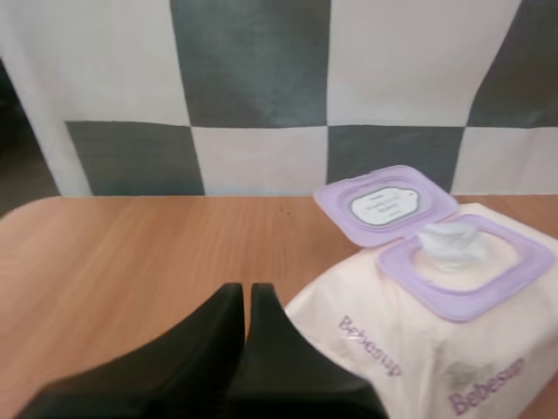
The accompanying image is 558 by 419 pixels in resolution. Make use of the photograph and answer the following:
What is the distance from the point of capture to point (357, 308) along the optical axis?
0.709 ft

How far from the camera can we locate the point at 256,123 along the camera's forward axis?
374 millimetres

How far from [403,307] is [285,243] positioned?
6.90 inches

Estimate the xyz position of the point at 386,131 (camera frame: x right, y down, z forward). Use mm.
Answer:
(114, -87, 381)

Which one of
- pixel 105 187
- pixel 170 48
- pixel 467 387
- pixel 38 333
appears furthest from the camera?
pixel 105 187

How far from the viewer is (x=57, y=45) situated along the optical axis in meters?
0.325

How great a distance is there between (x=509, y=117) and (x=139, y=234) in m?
0.414

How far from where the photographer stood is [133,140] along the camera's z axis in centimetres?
38.2

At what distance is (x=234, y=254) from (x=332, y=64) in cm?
21.5

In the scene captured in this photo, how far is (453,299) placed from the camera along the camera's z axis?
21.2cm

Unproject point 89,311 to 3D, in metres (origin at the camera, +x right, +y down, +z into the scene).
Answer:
(-0.164, 0.086, 0.281)

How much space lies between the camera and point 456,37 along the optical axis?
11.81 inches

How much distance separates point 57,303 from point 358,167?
333 millimetres

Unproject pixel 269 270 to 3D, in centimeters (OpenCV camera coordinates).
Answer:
(-1.5, 6.0, 33.5)

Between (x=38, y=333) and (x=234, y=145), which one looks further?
(x=234, y=145)

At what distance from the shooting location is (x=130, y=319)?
27.7 centimetres

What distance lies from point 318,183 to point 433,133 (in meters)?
0.143

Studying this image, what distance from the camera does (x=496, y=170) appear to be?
406 mm

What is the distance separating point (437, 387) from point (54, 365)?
25.7 cm

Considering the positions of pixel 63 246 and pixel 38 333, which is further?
pixel 63 246

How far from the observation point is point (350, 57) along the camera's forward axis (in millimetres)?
329

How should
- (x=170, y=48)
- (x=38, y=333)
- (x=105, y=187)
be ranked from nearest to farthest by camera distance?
(x=38, y=333), (x=170, y=48), (x=105, y=187)
